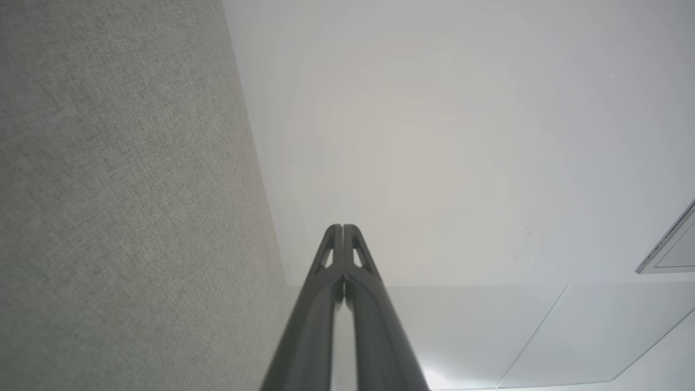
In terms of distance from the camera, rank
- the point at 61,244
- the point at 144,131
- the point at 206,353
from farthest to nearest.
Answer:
the point at 206,353 → the point at 144,131 → the point at 61,244

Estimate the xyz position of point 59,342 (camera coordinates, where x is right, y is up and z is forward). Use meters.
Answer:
(-0.135, -0.075, 0.115)

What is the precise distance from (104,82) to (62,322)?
0.410 ft

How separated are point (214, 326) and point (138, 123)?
0.193 metres

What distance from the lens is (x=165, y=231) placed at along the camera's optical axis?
187mm

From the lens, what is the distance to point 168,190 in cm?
19.0

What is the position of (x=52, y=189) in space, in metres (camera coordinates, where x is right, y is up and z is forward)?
(-0.135, -0.002, 0.115)

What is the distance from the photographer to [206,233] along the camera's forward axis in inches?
9.36

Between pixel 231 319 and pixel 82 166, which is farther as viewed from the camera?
pixel 231 319

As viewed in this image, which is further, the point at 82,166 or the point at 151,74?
the point at 151,74

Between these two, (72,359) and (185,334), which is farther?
(185,334)

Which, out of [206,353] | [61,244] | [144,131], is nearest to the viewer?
[61,244]

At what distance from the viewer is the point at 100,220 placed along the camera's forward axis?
0.137m

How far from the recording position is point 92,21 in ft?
0.439

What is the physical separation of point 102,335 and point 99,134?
0.110 m

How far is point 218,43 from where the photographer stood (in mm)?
281

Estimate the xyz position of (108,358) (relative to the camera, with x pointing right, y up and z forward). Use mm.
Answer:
(-134, -97, 140)

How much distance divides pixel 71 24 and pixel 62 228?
10.0cm

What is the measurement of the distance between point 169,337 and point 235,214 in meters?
0.140

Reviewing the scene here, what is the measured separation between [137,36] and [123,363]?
203mm

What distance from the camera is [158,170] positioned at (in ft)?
0.594

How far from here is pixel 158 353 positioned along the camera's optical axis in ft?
0.580

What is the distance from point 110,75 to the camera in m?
0.145
